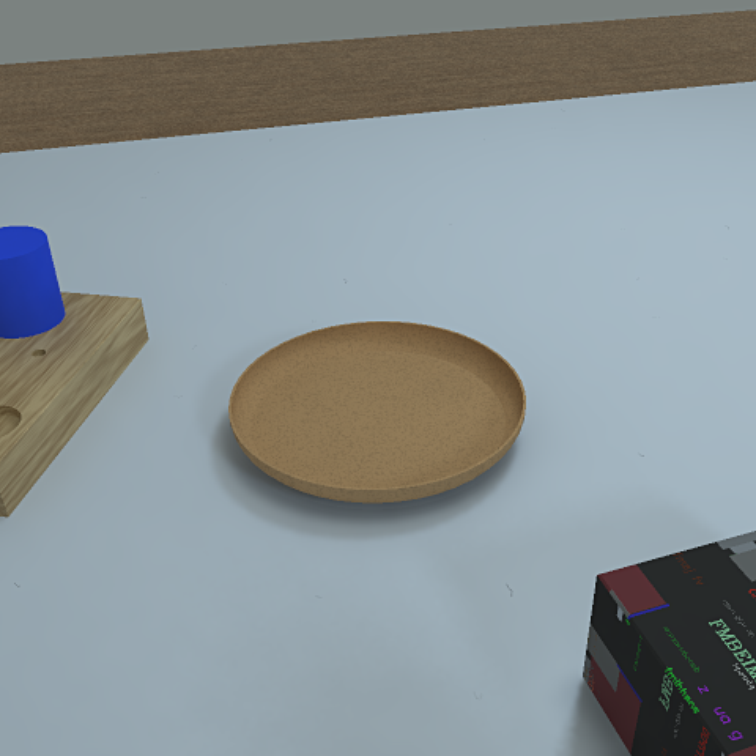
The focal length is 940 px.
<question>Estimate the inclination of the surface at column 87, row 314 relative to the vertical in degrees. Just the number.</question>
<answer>90</answer>
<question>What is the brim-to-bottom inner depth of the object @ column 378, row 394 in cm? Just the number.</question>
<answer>1.4</answer>
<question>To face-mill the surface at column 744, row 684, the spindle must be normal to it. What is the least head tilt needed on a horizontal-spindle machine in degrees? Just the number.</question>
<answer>90</answer>
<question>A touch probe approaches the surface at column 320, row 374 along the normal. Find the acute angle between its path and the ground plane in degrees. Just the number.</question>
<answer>90</answer>
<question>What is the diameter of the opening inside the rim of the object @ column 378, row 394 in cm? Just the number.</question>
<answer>14.0</answer>
